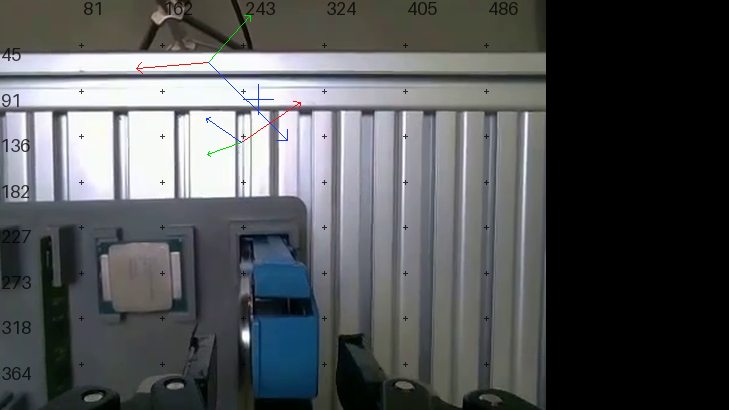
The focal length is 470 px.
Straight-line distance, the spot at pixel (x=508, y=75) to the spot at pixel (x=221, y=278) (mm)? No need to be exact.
226

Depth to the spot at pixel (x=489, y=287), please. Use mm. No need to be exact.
312

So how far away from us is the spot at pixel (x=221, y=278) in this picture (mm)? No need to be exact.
291

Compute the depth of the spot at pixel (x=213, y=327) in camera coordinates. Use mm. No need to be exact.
292

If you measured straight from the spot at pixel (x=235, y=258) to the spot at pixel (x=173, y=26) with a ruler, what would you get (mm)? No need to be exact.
738

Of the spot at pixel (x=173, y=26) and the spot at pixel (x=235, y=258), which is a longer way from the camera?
spot at pixel (x=173, y=26)

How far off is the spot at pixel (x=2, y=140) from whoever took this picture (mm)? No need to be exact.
292

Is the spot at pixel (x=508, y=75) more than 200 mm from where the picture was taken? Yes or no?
Yes.

